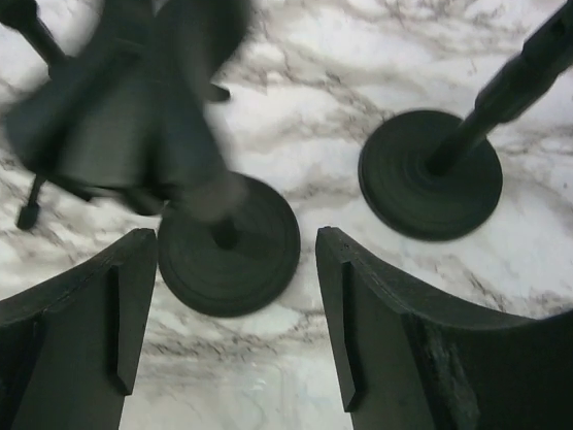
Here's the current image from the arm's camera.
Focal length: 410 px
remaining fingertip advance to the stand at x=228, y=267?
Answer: 63 mm
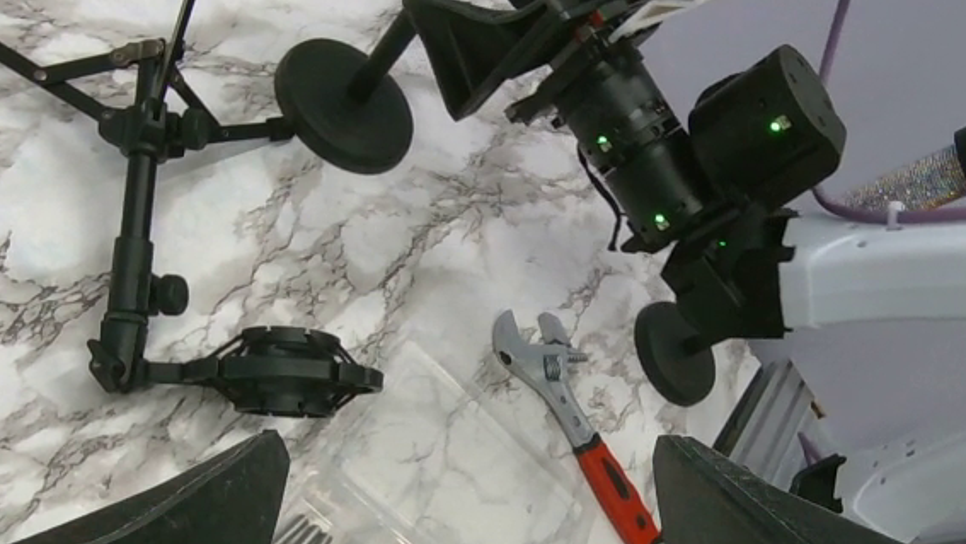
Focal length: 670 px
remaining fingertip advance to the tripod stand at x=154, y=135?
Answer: 233 mm
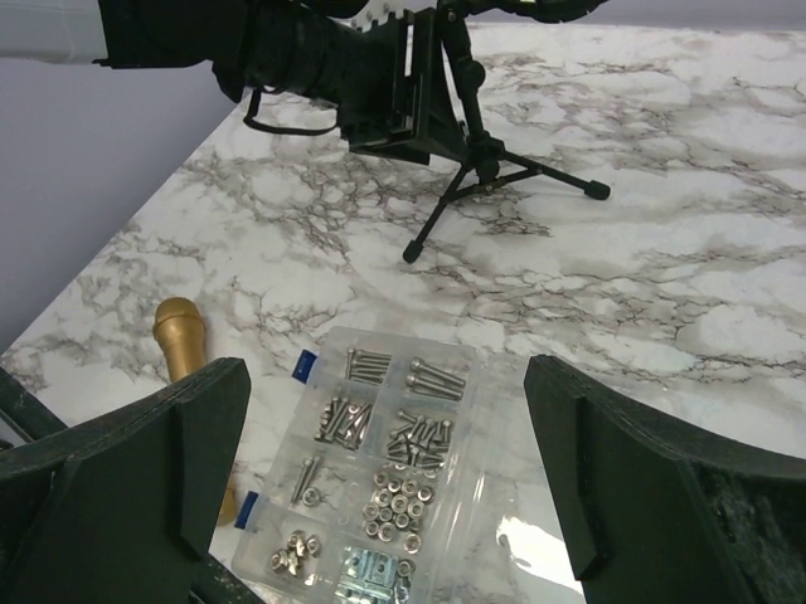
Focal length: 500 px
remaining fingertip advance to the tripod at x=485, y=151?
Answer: 314 mm
